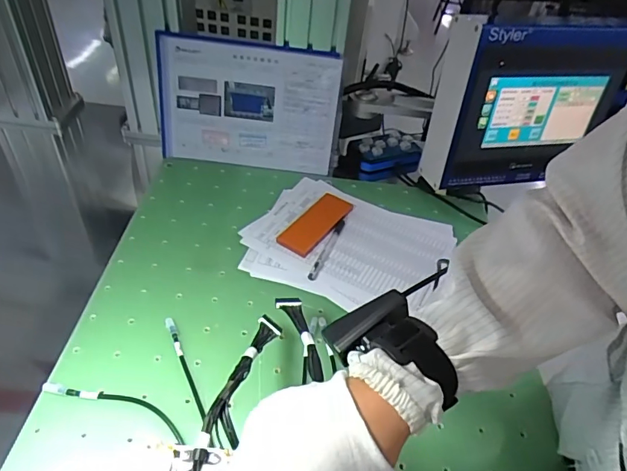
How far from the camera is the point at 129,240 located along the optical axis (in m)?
0.701

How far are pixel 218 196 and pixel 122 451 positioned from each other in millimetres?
432

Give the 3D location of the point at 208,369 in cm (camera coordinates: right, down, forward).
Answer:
(-13.0, 16.6, 56.2)

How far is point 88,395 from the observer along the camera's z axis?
51.7cm

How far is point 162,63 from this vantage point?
77.1 centimetres

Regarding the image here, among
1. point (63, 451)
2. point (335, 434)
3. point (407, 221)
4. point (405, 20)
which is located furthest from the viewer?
point (405, 20)

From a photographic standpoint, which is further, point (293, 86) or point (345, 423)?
point (293, 86)

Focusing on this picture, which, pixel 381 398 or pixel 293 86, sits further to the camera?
pixel 293 86

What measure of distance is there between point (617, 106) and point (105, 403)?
0.886m

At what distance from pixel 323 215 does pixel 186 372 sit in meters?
0.336

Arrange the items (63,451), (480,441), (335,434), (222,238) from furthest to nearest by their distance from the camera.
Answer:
(222,238) → (480,441) → (63,451) → (335,434)

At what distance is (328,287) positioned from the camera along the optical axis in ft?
2.188

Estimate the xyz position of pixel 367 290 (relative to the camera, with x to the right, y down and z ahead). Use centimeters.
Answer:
(7.9, 8.1, 66.9)

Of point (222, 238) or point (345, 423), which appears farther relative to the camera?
point (222, 238)

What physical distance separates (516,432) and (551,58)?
20.76 inches

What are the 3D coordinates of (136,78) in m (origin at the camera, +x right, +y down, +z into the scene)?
(-0.342, -0.303, 0.879)

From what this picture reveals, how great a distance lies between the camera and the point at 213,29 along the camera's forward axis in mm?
1023

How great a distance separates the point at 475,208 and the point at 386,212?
0.622ft

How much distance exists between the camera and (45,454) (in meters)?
0.472

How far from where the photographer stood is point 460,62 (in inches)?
29.28

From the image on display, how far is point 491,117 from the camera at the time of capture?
2.370ft

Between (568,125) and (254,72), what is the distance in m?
0.536

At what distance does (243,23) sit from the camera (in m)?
1.013
